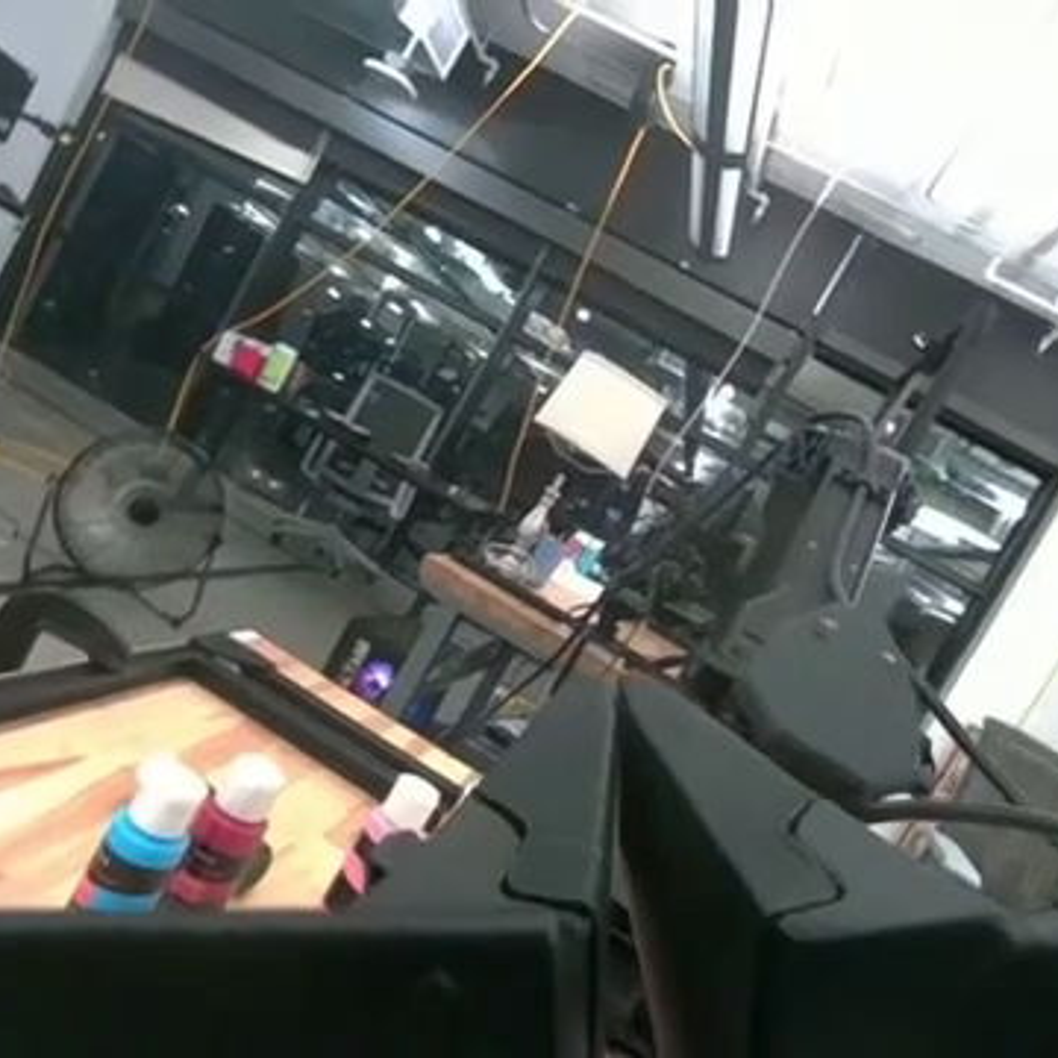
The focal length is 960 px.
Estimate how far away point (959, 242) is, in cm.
364.7
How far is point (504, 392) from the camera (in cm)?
391.1
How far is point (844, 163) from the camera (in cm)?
367.1
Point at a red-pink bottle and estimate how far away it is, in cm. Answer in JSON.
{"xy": [230, 821], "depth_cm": 44.8}
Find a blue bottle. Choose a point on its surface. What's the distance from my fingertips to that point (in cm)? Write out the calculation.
Where the fingertips would meet: pixel (629, 704), depth ≈ 11.0 cm
Blue bottle: pixel (145, 839), depth ≈ 39.9 cm
Ahead = object depth - fingertip depth = 39.9 - 11.0 = 28.9 cm
Right of the fingertips ≈ -17.7 cm
Down from the fingertips ≈ 10.8 cm
Straight-line distance = √(ahead² + right² + down²) = √(28.9² + (-17.7)² + 10.8²) = 35.6 cm
